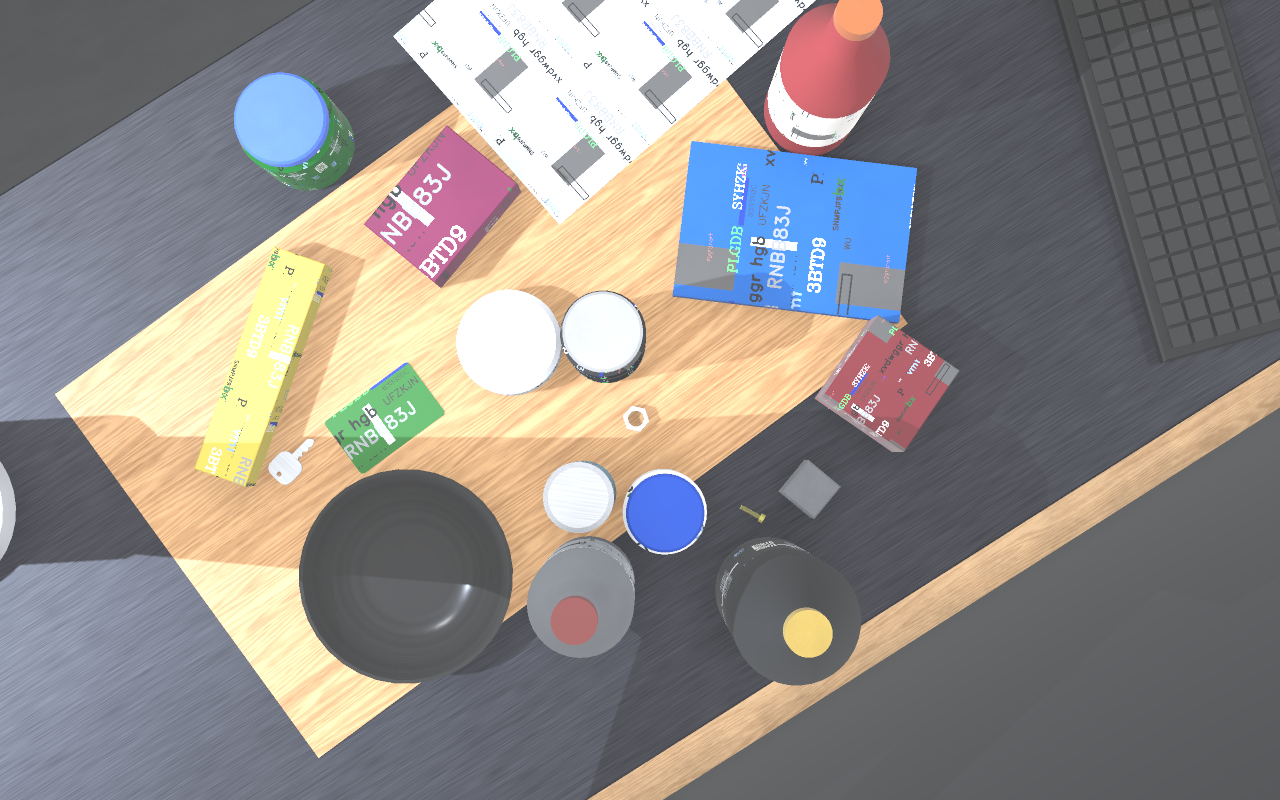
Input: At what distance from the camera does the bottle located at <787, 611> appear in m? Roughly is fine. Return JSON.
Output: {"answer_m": 1.0}
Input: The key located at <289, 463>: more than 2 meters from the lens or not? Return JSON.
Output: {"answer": false}
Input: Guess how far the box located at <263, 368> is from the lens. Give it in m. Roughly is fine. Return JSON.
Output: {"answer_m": 1.3}
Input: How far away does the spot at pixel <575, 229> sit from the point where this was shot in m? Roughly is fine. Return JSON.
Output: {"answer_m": 1.3}
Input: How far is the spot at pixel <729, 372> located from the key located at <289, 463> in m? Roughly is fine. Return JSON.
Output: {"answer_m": 0.4}
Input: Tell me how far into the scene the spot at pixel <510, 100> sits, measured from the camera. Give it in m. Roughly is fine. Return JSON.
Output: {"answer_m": 1.3}
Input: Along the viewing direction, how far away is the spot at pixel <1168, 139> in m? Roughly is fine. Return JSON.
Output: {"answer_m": 1.3}
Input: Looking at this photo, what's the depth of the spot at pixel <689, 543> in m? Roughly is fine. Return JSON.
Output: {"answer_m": 1.2}
